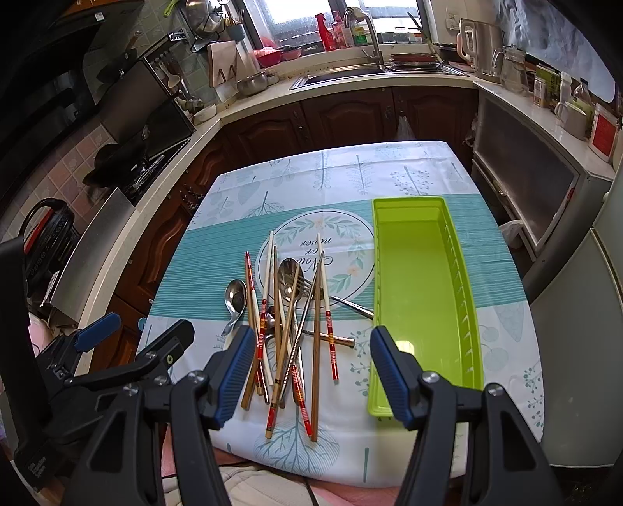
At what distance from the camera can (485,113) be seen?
1.921 ft

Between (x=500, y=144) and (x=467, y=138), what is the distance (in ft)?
0.797

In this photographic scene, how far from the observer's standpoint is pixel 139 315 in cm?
47.6

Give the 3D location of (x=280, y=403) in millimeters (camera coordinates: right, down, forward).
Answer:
(-39, 161, 249)

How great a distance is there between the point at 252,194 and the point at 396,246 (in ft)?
1.183

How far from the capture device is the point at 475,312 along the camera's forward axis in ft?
0.690

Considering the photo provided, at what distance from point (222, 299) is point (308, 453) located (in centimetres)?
26.8

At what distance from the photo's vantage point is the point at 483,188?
30.41 inches

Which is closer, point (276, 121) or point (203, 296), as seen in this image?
point (203, 296)

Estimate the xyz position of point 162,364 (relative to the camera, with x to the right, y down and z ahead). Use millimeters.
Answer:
(-81, 52, 103)

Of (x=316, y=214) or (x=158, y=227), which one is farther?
(x=158, y=227)

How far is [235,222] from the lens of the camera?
1.594 ft

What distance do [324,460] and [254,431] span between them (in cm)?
9.3

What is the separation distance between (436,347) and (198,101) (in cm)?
131.8

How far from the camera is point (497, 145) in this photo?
0.583 m

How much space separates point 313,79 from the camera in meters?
0.851

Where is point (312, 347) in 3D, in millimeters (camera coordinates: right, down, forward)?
(-1, 100, 290)

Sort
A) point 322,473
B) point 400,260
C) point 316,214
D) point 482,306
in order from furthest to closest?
point 316,214 → point 400,260 → point 482,306 → point 322,473

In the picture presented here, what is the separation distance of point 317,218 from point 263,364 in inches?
10.46

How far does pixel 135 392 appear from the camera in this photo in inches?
2.50

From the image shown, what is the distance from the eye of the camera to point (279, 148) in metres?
0.935

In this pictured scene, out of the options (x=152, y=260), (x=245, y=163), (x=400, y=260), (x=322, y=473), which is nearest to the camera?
(x=322, y=473)

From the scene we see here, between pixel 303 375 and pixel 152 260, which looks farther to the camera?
pixel 152 260
